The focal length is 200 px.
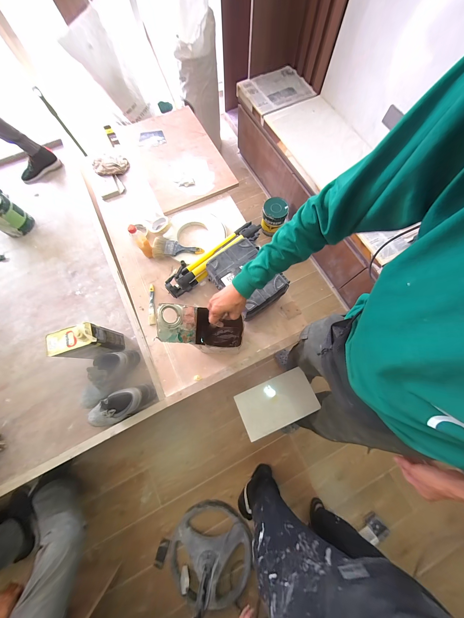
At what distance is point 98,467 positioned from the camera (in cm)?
116.1

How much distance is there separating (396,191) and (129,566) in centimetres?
178.2

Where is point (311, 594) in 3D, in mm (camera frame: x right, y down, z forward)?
(177, 637, 455)

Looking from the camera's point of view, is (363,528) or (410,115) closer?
(410,115)

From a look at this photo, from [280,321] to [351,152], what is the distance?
1.33 m

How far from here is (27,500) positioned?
1044 mm

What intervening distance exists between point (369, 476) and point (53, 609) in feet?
4.77

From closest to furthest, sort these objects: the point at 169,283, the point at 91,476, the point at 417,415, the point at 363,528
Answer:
1. the point at 417,415
2. the point at 169,283
3. the point at 363,528
4. the point at 91,476

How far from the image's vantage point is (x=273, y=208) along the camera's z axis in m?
1.40

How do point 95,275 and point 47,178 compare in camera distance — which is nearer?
point 95,275

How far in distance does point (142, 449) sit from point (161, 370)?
2.387 feet

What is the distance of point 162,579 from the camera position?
39.98 inches

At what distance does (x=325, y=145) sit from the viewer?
1289mm

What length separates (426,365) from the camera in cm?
25.1

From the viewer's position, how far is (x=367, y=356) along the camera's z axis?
347mm

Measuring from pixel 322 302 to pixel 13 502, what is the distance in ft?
6.64

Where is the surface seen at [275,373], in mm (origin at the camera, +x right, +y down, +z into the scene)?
(279, 411, 1294)

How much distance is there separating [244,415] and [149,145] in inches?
55.39

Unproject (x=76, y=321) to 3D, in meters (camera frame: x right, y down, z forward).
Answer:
(-0.791, 0.062, 1.039)

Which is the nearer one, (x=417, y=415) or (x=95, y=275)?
(x=417, y=415)

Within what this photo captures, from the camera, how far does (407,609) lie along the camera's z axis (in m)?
0.34

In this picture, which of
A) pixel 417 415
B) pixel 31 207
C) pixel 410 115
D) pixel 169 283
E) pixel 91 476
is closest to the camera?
pixel 410 115

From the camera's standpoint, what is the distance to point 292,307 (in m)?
0.83
